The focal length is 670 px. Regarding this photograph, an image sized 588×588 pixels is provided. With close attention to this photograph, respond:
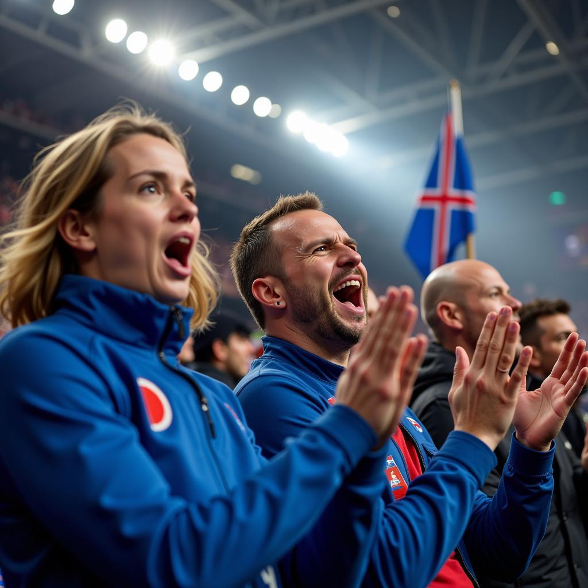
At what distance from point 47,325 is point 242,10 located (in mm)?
8422

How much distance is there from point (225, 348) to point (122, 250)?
3.21 metres

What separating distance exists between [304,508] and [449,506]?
1.30 feet

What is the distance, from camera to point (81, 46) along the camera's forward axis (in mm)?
8711

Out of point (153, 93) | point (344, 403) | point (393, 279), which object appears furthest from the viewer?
point (393, 279)

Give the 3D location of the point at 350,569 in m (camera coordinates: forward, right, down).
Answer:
(1.09, 0.09, 0.45)

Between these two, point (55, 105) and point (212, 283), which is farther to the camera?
point (55, 105)

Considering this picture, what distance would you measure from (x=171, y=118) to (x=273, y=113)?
1.93 meters

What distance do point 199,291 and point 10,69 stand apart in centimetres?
908

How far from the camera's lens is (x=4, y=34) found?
816 centimetres

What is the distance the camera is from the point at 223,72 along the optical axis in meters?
10.7

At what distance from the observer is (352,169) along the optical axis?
48.9ft

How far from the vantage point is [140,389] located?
1.06 meters

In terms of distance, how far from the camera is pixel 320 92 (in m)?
11.8

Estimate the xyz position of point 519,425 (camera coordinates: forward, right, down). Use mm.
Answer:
(1661, 561, 328)

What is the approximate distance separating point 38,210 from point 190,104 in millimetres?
9620

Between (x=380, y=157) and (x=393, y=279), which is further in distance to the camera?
(x=393, y=279)

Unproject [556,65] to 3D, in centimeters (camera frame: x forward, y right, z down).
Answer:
(1045, 412, -359)

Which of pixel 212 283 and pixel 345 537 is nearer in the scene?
pixel 345 537

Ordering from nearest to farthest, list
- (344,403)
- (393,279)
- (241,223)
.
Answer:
(344,403)
(241,223)
(393,279)

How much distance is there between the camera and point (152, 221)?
118 centimetres

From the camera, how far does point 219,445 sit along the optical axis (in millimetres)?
1153

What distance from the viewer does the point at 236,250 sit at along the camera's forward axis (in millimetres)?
2176
